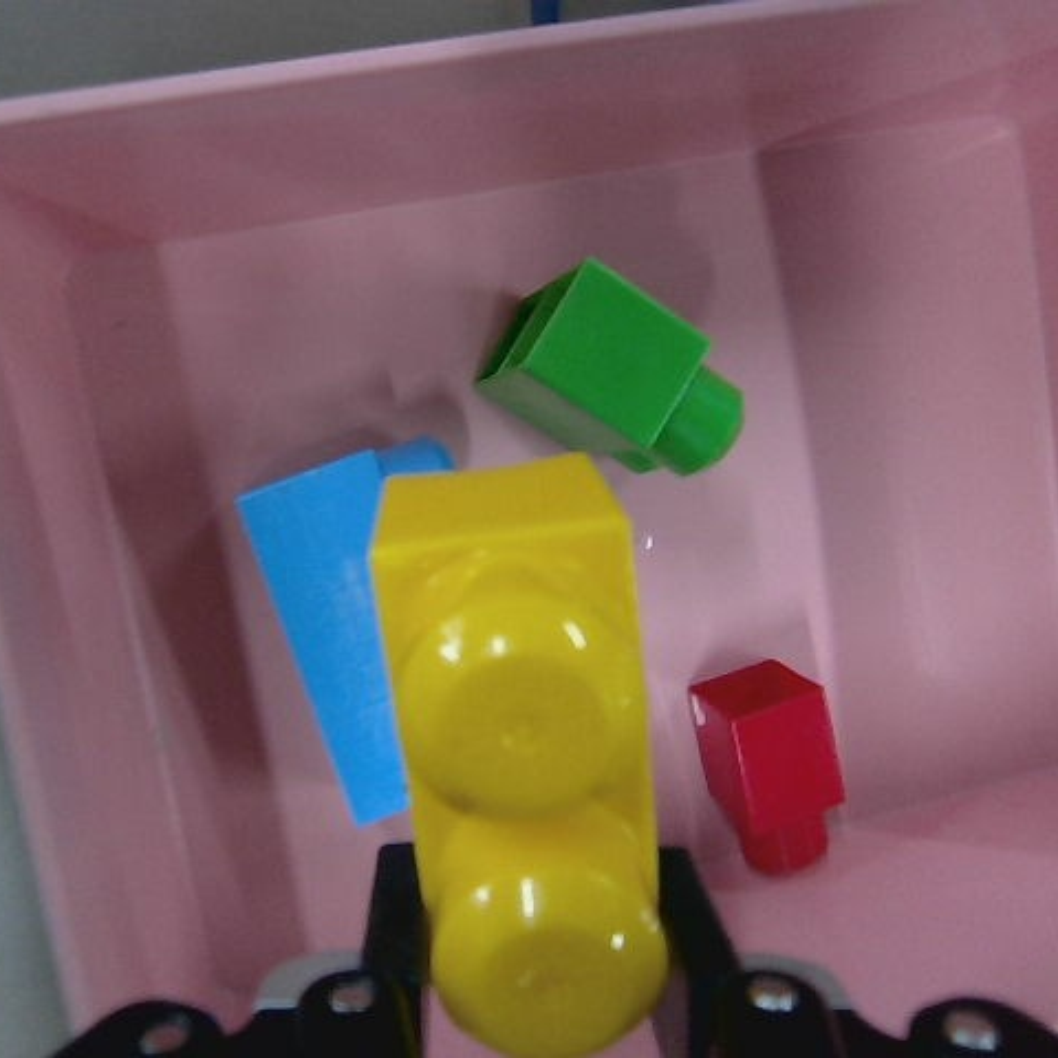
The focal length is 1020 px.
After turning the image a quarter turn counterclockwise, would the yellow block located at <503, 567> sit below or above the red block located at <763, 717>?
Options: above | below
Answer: below
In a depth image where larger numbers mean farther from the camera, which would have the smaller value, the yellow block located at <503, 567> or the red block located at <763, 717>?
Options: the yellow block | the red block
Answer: the yellow block
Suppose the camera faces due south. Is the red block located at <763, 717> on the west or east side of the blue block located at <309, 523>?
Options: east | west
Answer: west
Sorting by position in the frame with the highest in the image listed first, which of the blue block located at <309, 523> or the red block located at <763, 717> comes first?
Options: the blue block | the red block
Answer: the blue block
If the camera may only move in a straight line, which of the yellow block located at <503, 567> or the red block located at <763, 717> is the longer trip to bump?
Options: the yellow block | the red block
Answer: the red block
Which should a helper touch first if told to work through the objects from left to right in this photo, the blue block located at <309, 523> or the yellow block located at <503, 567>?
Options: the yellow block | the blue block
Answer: the blue block
